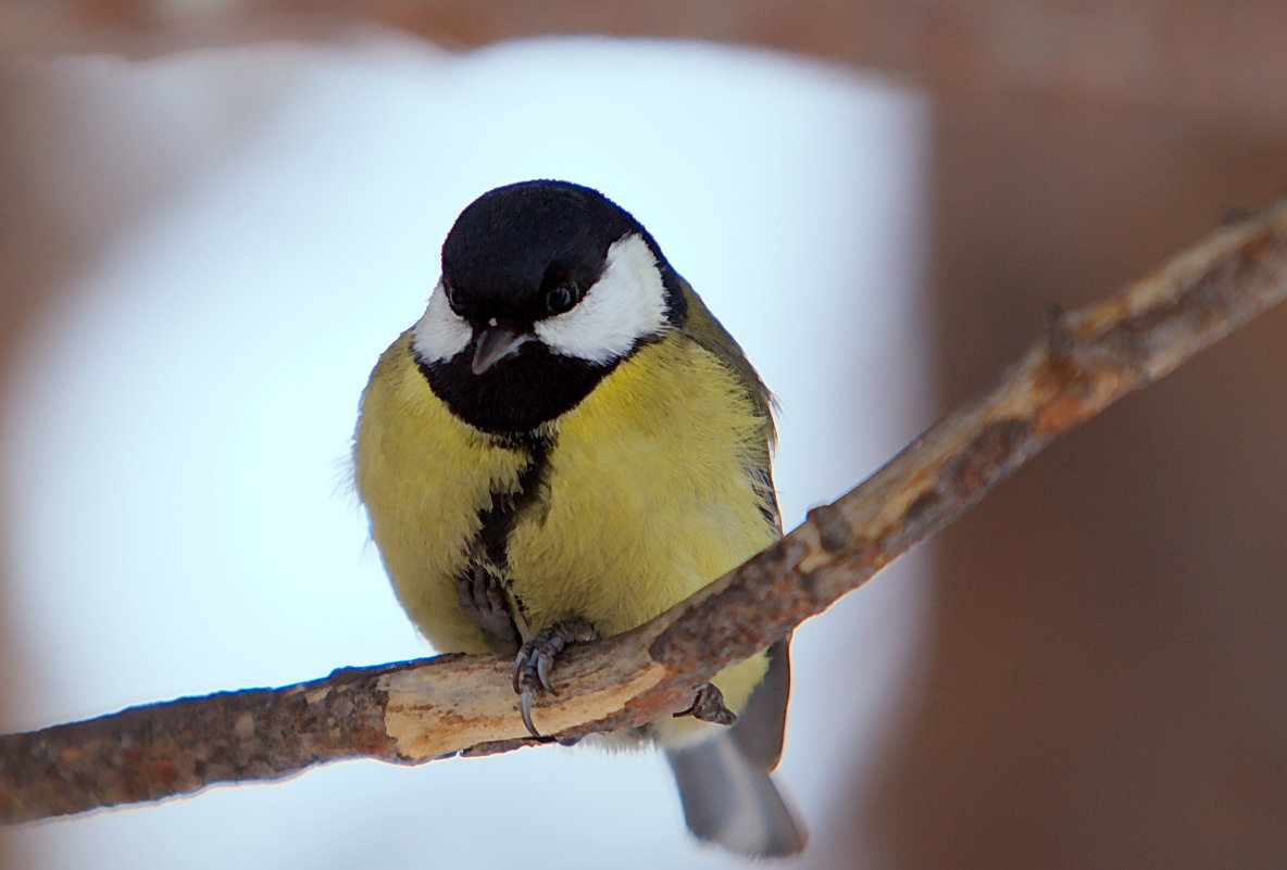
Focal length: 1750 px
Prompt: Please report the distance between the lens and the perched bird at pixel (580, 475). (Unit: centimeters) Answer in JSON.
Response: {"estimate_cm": 23.8}

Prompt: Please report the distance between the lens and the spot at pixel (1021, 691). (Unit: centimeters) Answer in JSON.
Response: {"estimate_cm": 35.3}

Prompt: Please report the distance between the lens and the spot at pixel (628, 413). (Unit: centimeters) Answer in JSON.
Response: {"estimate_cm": 24.2}

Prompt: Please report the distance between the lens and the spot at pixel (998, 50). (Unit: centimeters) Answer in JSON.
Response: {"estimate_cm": 29.2}

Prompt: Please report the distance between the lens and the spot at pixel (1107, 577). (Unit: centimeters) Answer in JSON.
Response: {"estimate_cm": 34.3}

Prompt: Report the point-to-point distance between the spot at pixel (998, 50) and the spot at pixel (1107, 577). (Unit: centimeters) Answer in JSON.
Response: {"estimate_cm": 11.0}

